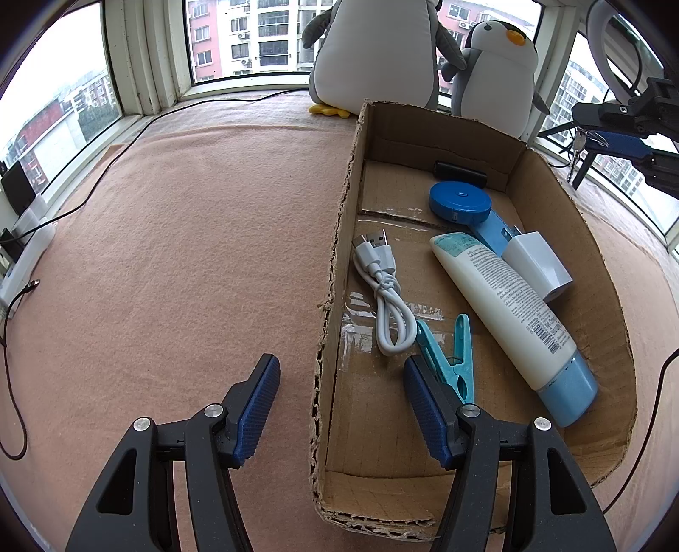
**Question:** how far apart the blue tape measure at (461, 202) and the white charger block at (537, 266)
[inches] Roughly is fine.
**Answer:** Looks like 3 inches.

**Question:** how far apart the small black cylinder at (461, 172) and the surface at (184, 111)
[inches] Roughly is fine.
**Answer:** Looks like 18 inches.

**Question:** how far apart the surface at (171, 406) and the surface at (226, 222)
[inches] Roughly is fine.
**Answer:** Looks like 5 inches.

**Question:** how far apart the surface at (423, 76) and the surface at (529, 334)
[inches] Roughly is fine.
**Answer:** Looks like 13 inches.

**Question:** how far apart the surface at (131, 397) and the surface at (354, 108)
[inches] Roughly is fine.
**Answer:** Looks like 15 inches.

**Question:** Of the small black cylinder at (461, 172) and the white charger block at (537, 266), which lies nearer to the camera?
**Answer:** The white charger block sits closer.

**Question:** Seen from the camera, which is farther off, the blue tape measure at (461, 202) or the surface at (354, 108)?
**Answer:** I think the surface at (354, 108).

**Question:** How far is the surface at (529, 334) from me, looking through this camera in inches? Roughly is fine.
**Answer:** Maybe 4 inches.

